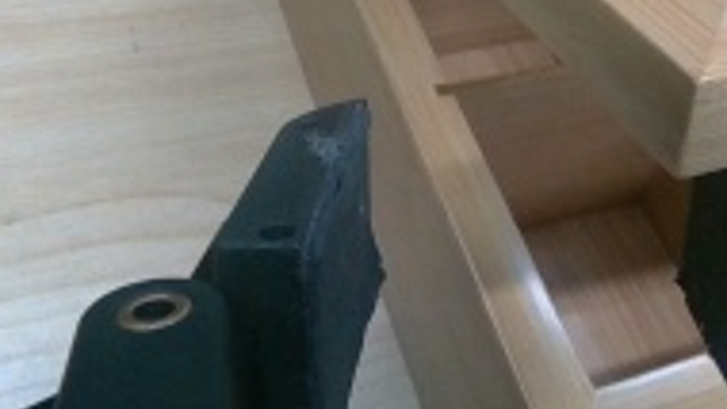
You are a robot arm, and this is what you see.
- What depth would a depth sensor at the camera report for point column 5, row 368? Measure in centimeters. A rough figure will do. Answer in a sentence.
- Looking through the camera, point column 5, row 368 is about 21 cm away.
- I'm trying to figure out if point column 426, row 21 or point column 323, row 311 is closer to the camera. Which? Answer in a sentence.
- In this photo, of point column 426, row 21 and point column 323, row 311, the one closer to the camera is point column 323, row 311.
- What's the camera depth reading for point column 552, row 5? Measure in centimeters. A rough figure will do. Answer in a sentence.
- Point column 552, row 5 has a depth from the camera of 10 cm.
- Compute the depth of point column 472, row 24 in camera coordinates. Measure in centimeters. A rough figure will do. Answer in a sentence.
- The range from the camera to point column 472, row 24 is 26 cm.
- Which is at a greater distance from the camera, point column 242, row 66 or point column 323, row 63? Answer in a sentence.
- Between point column 242, row 66 and point column 323, row 63, the object deeper in the scene is point column 242, row 66.
